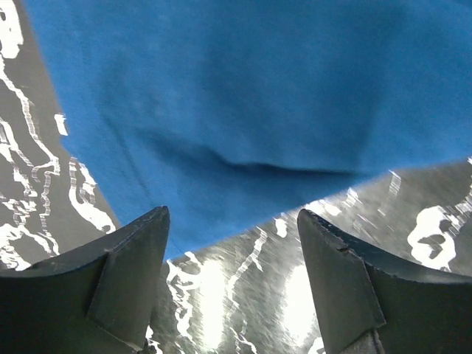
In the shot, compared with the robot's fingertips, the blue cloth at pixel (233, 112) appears higher.
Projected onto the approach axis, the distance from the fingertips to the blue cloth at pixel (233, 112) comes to 4.6cm.
